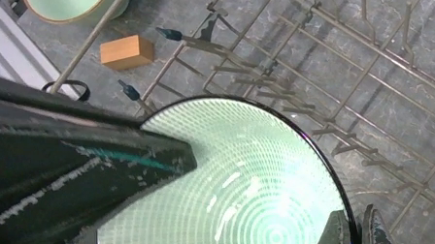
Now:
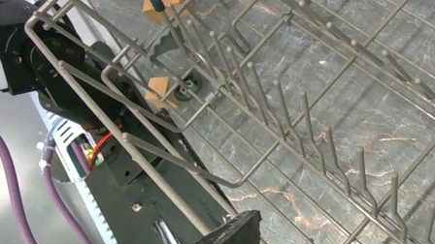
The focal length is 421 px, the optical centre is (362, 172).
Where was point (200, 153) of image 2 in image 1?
hidden
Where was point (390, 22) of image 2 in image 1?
[355, 74]
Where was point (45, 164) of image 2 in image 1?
hidden
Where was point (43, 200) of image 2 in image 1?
out of view
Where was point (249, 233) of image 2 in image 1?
on the gripper
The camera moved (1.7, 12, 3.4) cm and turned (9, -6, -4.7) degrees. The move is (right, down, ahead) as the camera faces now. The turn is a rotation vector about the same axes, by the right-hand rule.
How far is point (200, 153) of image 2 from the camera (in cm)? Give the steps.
Match in image 1: hidden, so can't triangulate
Estimated depth ≈ 43.6 cm
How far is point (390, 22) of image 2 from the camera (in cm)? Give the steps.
Match in image 1: (355, 74)
Lens distortion: small
Corrected for the turn = (355, 74) rotated by (-9, 6, 4.7) degrees = (404, 143)
Parallax in y = 143 − 22 = 121 px
Pixels from centre = 143 − 172 = -29 px
Depth = (focal length × move down − pixels from centre × move ahead) / parallax = (421 × 12 − (-29) × 3.4) / 121 = (5052 − (-98.6)) / 121 = 5150.6 / 121 = 42.6 cm
